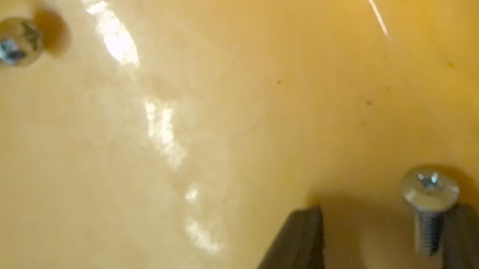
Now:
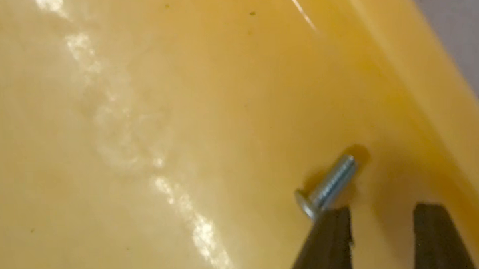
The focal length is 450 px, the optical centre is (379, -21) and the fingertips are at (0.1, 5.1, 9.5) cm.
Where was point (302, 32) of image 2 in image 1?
[421, 131]
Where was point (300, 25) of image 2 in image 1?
[420, 123]
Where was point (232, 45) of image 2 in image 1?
[343, 139]
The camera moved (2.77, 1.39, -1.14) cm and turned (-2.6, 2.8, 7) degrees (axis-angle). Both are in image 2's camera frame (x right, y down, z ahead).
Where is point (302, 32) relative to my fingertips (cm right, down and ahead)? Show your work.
Match in image 1: (421, 131)
Lens distortion: small
Corrected for the turn = (421, 131) rotated by (2.6, -2.8, -7) degrees = (415, 103)
Shift in x = 415 - 302 = 113 px
Pixels from centre = 415 - 379 = 36 px
Depth = (focal length × move right - pixels from centre × move ahead) / shift = (450 × 2.77 - 36 × (-1.14)) / 113 = (1246.5 - (-41.04)) / 113 = 1287.54 / 113 = 11.4 cm
Right of the camera ≈ -2.0 cm
Down from the camera ≈ 1.2 cm
Offset = (right, down, depth) - fingertips = (-2.0, 1.2, 11.4) - (0.1, 5.1, 9.5) = (-2.1, -3.9, 1.9) cm
Would closing now pinch that exact spot? no
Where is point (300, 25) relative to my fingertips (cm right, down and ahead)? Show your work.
Match in image 1: (420, 123)
Lens distortion: small
Corrected for the turn = (420, 123) rotated by (2.6, -2.8, -7) degrees = (413, 96)
Shift in x = 413 - 300 = 113 px
Pixels from centre = 413 - 379 = 34 px
Depth = (focal length × move right - pixels from centre × move ahead) / shift = (450 × 2.77 - 34 × (-1.14)) / 113 = (1246.5 - (-38.76)) / 113 = 1285.26 / 113 = 11.4 cm
Right of the camera = (x - centre x) × depth / focal length = (300 - 379) × 11.4 / 450 = -2.0 cm
Down from the camera = (y - centre y) × depth / focal length = (25 - (-21)) × 11.4 / 450 = 1.2 cm
Offset = (right, down, depth) - fingertips = (-2.0, 1.2, 11.4) - (0.1, 5.1, 9.5) = (-2.1, -3.9, 1.9) cm
Would closing now pinch that exact spot? no
